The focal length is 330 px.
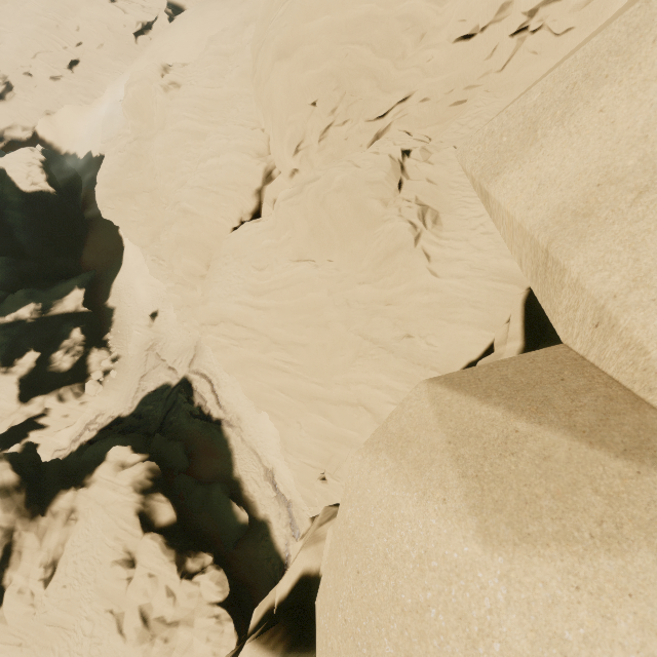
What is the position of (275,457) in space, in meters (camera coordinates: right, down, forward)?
(-4.07, 9.91, 25.28)

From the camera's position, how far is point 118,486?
76.6 feet

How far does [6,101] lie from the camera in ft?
224

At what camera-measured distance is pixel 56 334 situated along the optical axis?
129 feet

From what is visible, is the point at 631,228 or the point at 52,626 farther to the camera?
the point at 52,626

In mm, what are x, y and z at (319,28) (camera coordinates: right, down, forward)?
(-429, -14768, 16156)

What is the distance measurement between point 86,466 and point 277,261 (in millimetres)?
21943

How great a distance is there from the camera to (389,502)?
3.48 feet

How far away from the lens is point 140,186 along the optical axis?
1314 inches

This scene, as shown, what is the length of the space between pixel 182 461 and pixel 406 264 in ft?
83.3

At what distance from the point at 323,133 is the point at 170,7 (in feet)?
274

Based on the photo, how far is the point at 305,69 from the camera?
55.2 ft

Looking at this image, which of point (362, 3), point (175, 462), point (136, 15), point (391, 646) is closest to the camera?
point (391, 646)

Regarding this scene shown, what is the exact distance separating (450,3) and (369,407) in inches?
699

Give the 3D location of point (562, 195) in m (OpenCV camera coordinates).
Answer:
(0.61, -0.35, 0.86)

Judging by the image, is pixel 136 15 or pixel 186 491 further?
pixel 136 15

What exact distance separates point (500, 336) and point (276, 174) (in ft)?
67.0

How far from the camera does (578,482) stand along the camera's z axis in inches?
27.5

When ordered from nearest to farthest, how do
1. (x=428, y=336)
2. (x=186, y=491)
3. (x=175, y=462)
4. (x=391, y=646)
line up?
(x=391, y=646), (x=428, y=336), (x=186, y=491), (x=175, y=462)

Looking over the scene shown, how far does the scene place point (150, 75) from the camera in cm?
2828

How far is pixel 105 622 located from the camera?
1869 centimetres

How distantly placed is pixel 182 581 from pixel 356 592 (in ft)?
83.6

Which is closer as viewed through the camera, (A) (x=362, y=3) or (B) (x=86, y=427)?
(A) (x=362, y=3)
